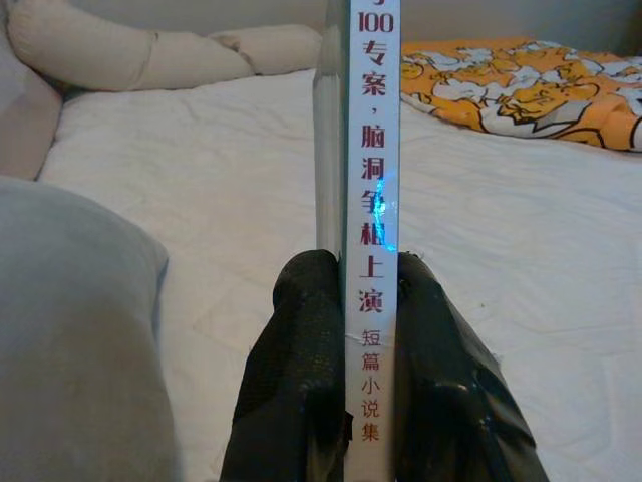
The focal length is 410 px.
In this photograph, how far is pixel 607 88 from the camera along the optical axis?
2.969 ft

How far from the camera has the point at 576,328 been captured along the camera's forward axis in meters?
0.38

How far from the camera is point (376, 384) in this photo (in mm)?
68

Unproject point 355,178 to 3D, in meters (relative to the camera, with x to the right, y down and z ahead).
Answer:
(0.005, -0.011, 0.071)

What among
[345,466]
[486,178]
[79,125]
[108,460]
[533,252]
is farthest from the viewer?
[79,125]

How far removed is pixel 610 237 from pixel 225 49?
92.7 centimetres

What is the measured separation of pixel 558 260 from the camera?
1.532 ft

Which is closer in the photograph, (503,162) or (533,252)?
(533,252)

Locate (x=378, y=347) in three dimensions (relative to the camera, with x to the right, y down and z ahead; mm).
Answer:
(9, 17, 68)

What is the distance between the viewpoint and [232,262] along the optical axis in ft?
1.47

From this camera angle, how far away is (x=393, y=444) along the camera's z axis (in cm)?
6.7

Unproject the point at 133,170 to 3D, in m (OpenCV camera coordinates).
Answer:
(-0.293, -0.113, 0.627)

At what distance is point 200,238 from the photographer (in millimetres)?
485

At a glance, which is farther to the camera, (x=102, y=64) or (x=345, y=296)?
(x=102, y=64)

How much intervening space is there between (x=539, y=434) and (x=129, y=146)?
27.91 inches

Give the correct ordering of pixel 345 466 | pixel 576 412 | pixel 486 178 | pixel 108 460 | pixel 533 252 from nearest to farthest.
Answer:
pixel 345 466 → pixel 108 460 → pixel 576 412 → pixel 533 252 → pixel 486 178

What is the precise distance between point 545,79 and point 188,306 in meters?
1.04

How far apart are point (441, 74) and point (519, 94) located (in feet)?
0.68

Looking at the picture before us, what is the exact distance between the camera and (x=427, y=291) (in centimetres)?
7.2

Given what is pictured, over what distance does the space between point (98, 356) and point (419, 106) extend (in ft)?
2.62

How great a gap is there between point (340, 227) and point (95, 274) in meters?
0.26

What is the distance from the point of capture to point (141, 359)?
10.51 inches

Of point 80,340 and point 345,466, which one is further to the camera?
point 80,340
